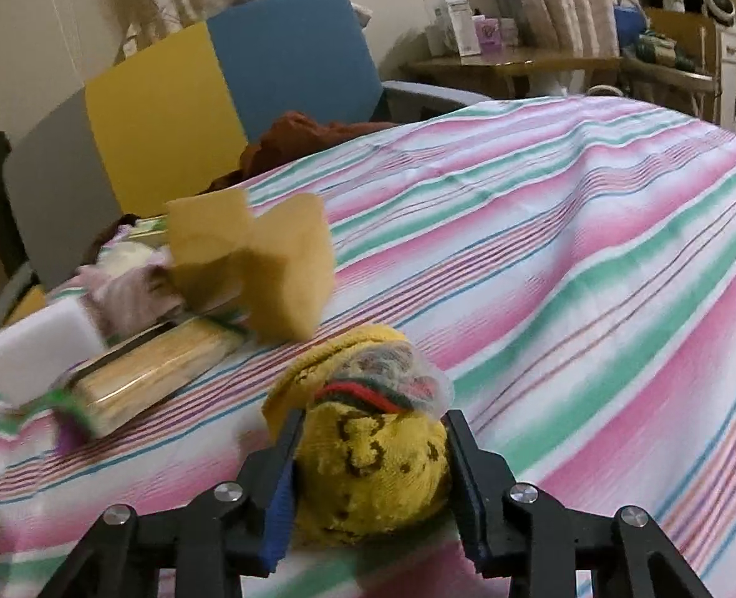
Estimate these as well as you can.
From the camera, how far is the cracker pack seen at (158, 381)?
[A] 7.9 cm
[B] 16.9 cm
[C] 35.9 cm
[B] 16.9 cm
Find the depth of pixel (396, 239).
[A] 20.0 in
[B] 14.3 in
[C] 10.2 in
[C] 10.2 in
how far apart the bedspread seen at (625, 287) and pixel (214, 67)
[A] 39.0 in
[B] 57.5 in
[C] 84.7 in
[A] 39.0 in
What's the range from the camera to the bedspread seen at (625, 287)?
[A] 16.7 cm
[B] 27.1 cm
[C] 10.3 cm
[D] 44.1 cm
[A] 16.7 cm
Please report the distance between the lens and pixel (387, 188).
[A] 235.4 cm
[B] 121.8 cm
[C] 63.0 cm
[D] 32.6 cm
[D] 32.6 cm
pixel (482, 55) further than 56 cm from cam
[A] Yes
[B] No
[A] Yes
